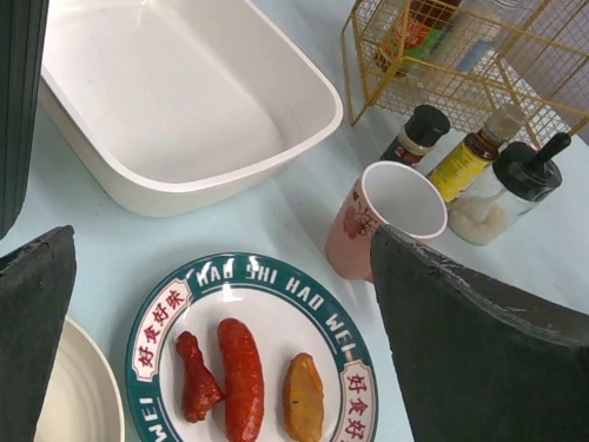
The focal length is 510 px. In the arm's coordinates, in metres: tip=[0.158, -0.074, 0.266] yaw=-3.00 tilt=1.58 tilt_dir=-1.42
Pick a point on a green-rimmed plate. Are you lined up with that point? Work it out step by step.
Green-rimmed plate: pixel (166, 303)
Where the gripper would land if lowered straight down: (125, 437)
Offset right in the image ≈ 0.021 m
Offset up in the image ≈ 0.101 m
Image right, in the arm's axes = (cos(yaw), sin(yaw)) = (cos(-3.00), sin(-3.00)) = (-0.990, -0.141)
Image up, in the arm's axes = (-sin(yaw), cos(yaw)) = (0.141, -0.990)
Move = offset right × image right + offset up × image up = 0.021 × (-0.990, -0.141) + 0.101 × (0.141, -0.990) = (-0.007, -0.103) m
Target = tip + move = (0.158, -0.074) + (-0.007, -0.103) = (0.151, -0.177) m
Length of the move = √((-0.007)² + (-0.103)²) = 0.103 m
Lined up (within 0.02 m)? 0.103 ≥ 0.02, so no
